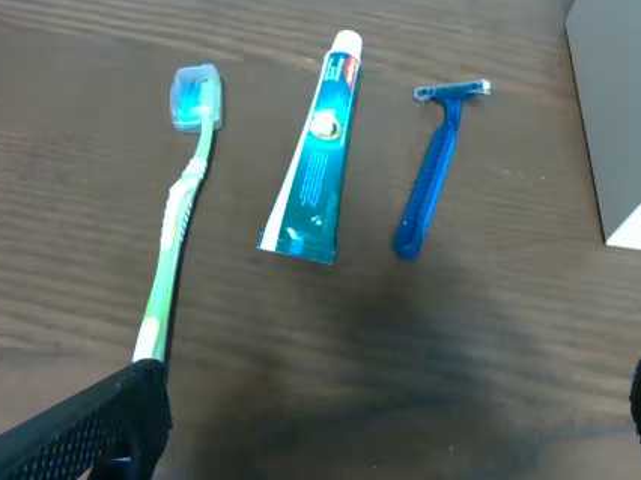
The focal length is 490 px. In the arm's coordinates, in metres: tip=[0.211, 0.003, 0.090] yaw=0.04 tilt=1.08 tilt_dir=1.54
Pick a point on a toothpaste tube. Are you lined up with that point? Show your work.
Toothpaste tube: at (300, 233)
Spot straight below the gripper: (350, 464)
Error right in the picture: about -0.028 m
Error up in the picture: about 0.091 m
Picture right, in the arm's axes = (cos(yaw), sin(yaw)) = (cos(0.04), sin(0.04)) = (0.999, 0.040)
Picture up, in the arm's axes = (-sin(yaw), cos(yaw)) = (-0.040, 0.999)
Move = error right * picture right + error up * picture up = -0.028 * (0.999, 0.040) + 0.091 * (-0.040, 0.999) = (-0.032, 0.090) m
Target = tip + move = (0.211, 0.003) + (-0.032, 0.090) = (0.179, 0.093) m
Length of the move = sqrt((-0.032)^2 + 0.090^2) = 0.096 m
Lined up (within 0.02 m)? 0.096 >= 0.02, so no
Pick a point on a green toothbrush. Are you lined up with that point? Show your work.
Green toothbrush: at (196, 89)
Spot straight below the gripper: (350, 464)
Error right in the picture: about -0.092 m
Error up in the picture: about 0.173 m
Picture right, in the arm's axes = (cos(yaw), sin(yaw)) = (cos(0.04), sin(0.04)) = (0.999, 0.040)
Picture up, in the arm's axes = (-sin(yaw), cos(yaw)) = (-0.040, 0.999)
Move = error right * picture right + error up * picture up = -0.092 * (0.999, 0.040) + 0.173 * (-0.040, 0.999) = (-0.099, 0.169) m
Target = tip + move = (0.211, 0.003) + (-0.099, 0.169) = (0.112, 0.172) m
Length of the move = sqrt((-0.099)^2 + 0.169^2) = 0.196 m
Lined up (within 0.02 m)? 0.196 >= 0.02, so no
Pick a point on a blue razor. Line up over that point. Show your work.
Blue razor: at (446, 95)
Spot straight below the gripper: (350, 464)
Error right in the picture: about 0.045 m
Error up in the picture: about 0.193 m
Picture right, in the arm's axes = (cos(yaw), sin(yaw)) = (cos(0.04), sin(0.04)) = (0.999, 0.040)
Picture up, in the arm's axes = (-sin(yaw), cos(yaw)) = (-0.040, 0.999)
Move = error right * picture right + error up * picture up = 0.045 * (0.999, 0.040) + 0.193 * (-0.040, 0.999) = (0.037, 0.195) m
Target = tip + move = (0.211, 0.003) + (0.037, 0.195) = (0.248, 0.198) m
Length of the move = sqrt(0.037^2 + 0.195^2) = 0.198 m
Lined up before moving (within 0.02 m)? 0.198 >= 0.02, so no
